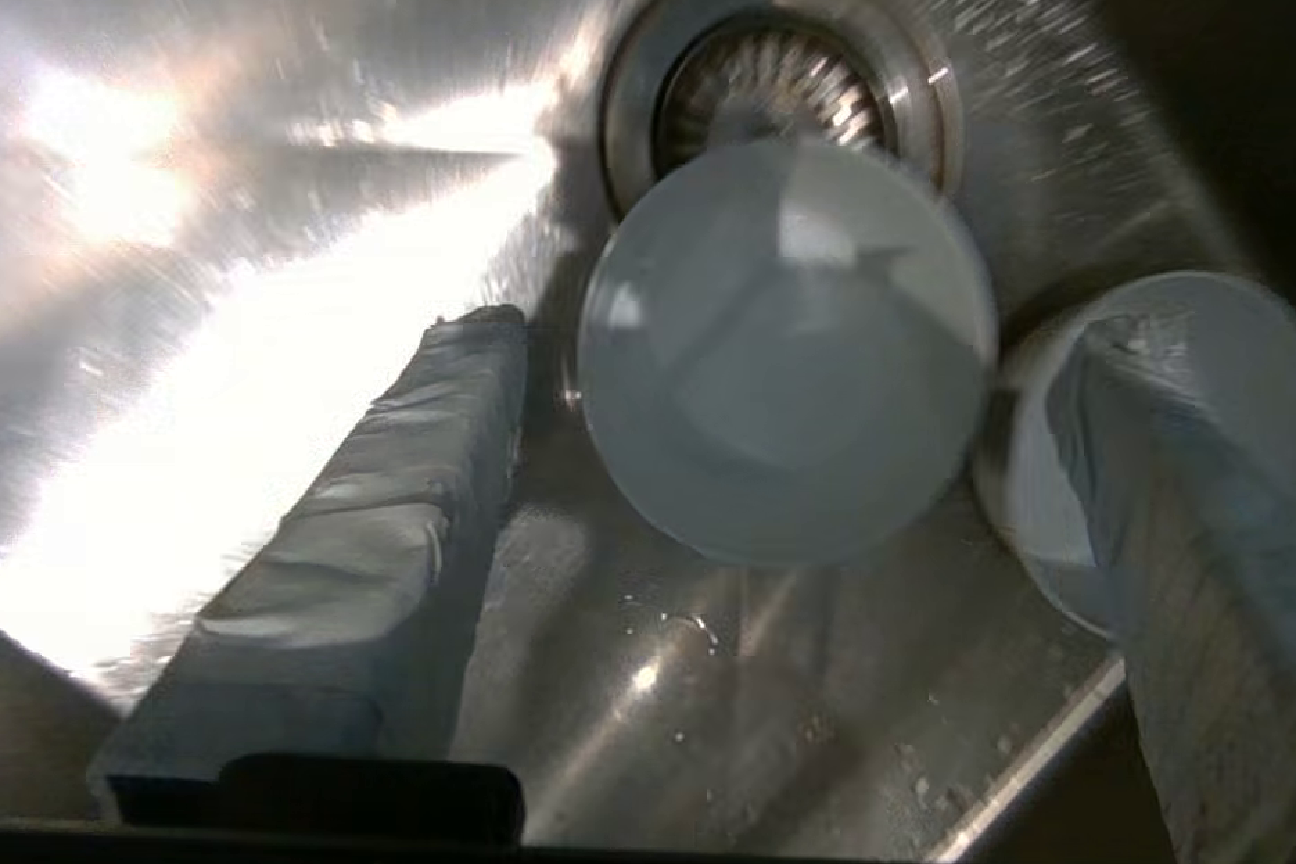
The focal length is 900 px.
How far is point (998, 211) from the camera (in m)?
0.306
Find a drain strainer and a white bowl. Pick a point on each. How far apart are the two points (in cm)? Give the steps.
Drain strainer: pixel (765, 52), depth ≈ 27.9 cm
White bowl: pixel (790, 312), depth ≈ 28.6 cm
Offset in the image plane ≈ 8.1 cm
Depth offset = 28.6 − 27.9 = 0.7 cm
Distance = √(offset in the image plane² + depth offset²) = √(8.1² + 0.7²) = 8.1 cm
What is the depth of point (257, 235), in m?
0.256
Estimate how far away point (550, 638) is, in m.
0.295
